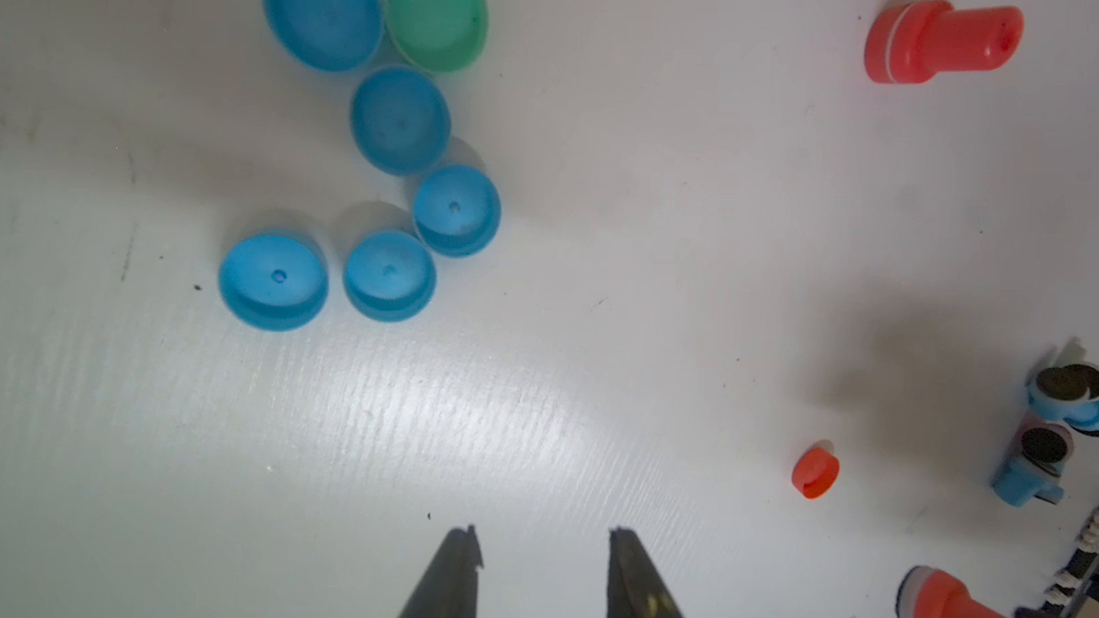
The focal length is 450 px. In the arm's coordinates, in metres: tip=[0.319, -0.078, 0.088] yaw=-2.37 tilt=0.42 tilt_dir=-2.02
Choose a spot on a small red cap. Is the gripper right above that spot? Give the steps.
Small red cap: at (818, 465)
Spot straight below the gripper: (460, 382)
Error right in the image ≈ 0.190 m
Error up in the image ≈ -0.084 m
Image right, in the arm's axes = (cos(yaw), sin(yaw)) = (cos(-2.37), sin(-2.37)) = (-0.717, -0.697)
Image up, in the arm's axes = (-sin(yaw), cos(yaw)) = (0.697, -0.717)
Move = error right · image right + error up · image up = 0.190 · (-0.717, -0.697) + (-0.084) · (0.697, -0.717) = (-0.195, -0.072) m
Goal = tip + move = (0.319, -0.078) + (-0.195, -0.072) = (0.124, -0.150) m
Length of the move = √((-0.195)² + (-0.072)²) = 0.208 m
Lined up (within 0.02 m)? 0.208 ≥ 0.02, so no
